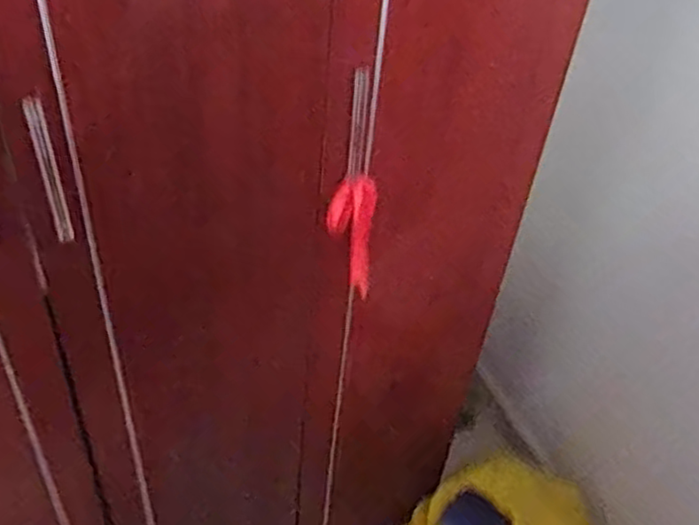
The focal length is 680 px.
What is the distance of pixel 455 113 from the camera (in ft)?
2.90

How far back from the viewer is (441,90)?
0.86 metres

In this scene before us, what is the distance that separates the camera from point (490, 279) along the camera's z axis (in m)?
1.09

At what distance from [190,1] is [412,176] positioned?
39.6 cm

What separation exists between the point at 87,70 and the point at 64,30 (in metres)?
0.05

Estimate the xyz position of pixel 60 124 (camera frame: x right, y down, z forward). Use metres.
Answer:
(-0.284, -0.135, 0.659)

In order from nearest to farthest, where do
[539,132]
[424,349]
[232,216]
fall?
[232,216] → [539,132] → [424,349]

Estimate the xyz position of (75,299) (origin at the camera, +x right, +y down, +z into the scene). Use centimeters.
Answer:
(-32.7, 4.4, 80.5)

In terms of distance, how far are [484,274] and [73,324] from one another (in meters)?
0.61

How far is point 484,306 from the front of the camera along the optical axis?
44.29 inches

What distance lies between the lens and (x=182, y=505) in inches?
46.22

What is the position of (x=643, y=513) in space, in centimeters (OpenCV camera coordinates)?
(60.7, 51.6, 142.1)

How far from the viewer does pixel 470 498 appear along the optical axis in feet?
4.42

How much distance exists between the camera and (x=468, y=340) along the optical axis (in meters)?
1.16

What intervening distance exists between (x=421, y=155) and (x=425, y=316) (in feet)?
0.98

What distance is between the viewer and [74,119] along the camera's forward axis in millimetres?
694

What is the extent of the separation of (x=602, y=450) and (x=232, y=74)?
1223 millimetres

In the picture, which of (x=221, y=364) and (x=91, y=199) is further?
(x=221, y=364)

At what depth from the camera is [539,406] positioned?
1527 mm

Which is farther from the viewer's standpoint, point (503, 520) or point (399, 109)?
point (503, 520)

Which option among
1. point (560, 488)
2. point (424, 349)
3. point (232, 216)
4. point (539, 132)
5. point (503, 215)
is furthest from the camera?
point (560, 488)

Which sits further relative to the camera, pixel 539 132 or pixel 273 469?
pixel 273 469

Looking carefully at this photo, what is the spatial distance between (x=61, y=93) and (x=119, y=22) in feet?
0.29
